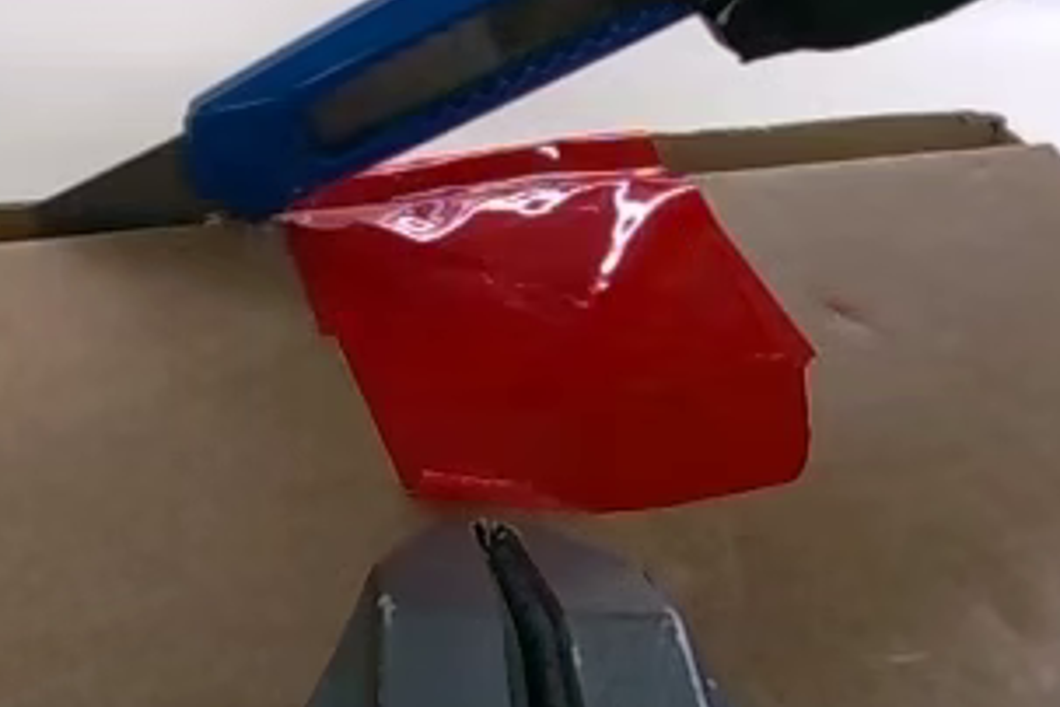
**Ignore everything else; how wide is the red tape?
A) 9 centimetres
B) 4 centimetres**
B) 4 centimetres

